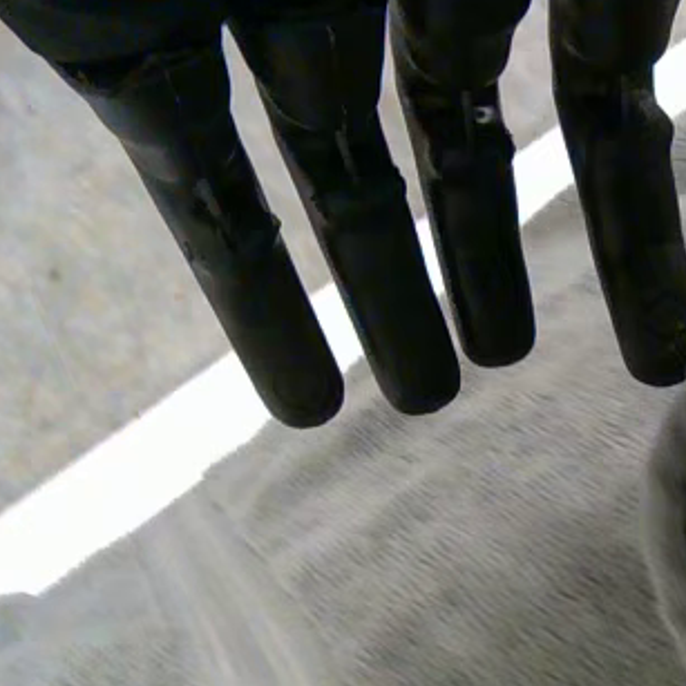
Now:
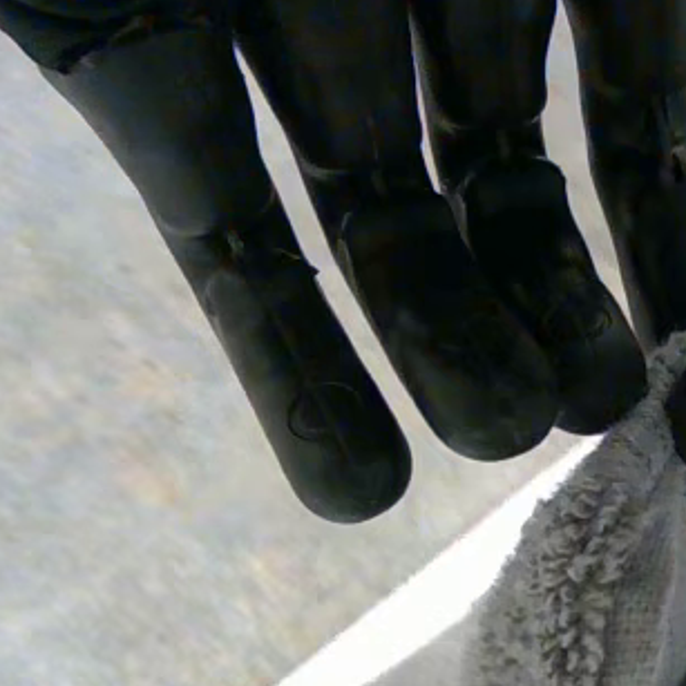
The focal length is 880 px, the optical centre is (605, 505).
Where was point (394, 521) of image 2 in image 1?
[123, 356]
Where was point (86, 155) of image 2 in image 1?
out of view
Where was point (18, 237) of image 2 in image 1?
out of view
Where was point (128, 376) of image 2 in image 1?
out of view
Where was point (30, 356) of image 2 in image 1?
out of view
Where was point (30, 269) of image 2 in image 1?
out of view
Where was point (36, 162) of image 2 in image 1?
out of view
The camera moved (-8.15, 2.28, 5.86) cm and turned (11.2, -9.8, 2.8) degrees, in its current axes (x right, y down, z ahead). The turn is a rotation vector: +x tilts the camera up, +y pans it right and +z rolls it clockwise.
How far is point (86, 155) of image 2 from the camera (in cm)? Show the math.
In image 1: out of view, so can't triangulate
Depth ~ 49.9 cm
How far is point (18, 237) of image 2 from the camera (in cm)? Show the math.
In image 1: out of view, so can't triangulate
Depth ~ 48.9 cm
